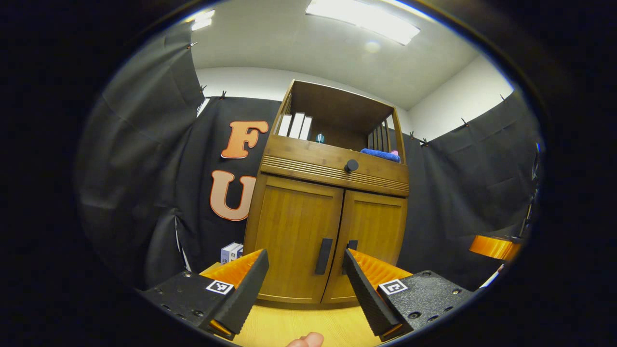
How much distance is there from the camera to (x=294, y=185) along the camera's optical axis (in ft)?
1.609

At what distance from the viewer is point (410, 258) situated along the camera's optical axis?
913 mm

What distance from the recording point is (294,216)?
468 millimetres

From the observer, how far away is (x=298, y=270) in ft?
1.401

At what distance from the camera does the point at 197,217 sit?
83.0cm

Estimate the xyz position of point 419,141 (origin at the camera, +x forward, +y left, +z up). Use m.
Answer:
(1.175, -1.089, 0.388)

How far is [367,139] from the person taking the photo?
1030mm

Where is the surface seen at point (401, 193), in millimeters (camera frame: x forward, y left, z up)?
(531, -374, -78)

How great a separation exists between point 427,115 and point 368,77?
1.145 metres

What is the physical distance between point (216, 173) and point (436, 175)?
68.02 inches

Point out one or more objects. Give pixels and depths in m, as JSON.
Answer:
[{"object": "cabinet", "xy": [328, 212], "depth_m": 0.487}, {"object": "round dark knob", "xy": [350, 165], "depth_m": 0.495}, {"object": "folded blue cloth", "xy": [380, 154], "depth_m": 0.600}]

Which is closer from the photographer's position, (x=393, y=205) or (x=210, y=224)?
(x=393, y=205)

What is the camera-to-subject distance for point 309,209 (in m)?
0.480

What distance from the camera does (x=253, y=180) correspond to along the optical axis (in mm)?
917

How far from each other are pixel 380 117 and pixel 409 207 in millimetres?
794

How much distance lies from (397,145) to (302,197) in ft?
1.769

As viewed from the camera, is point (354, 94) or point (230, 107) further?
point (230, 107)

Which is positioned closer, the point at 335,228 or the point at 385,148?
the point at 335,228
